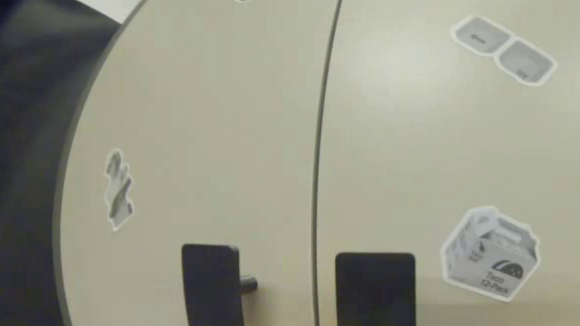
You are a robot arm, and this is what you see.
The point at (174, 207) or the point at (432, 58): which one is nearer the camera?

point at (432, 58)

The point at (280, 224) or the point at (177, 141): which one is nearer the camera?

point at (280, 224)

The point at (382, 319) or the point at (543, 25): which one is nearer the camera?

point at (382, 319)

How far are the point at (543, 25) and the point at (280, 224) from each other (centimetres)? Number only.

20.8

Estimate the distance between the camera and the point at (322, 90). Use centimetres. Number only.

17.4

Judging from the image, how far is the point at (432, 58) from the point at (177, 141) (centimetres)? Number only.

16.0

Estimate the real-world distance between the point at (174, 207) and the point at (322, 90). Use centimetres. Number only.

11.4

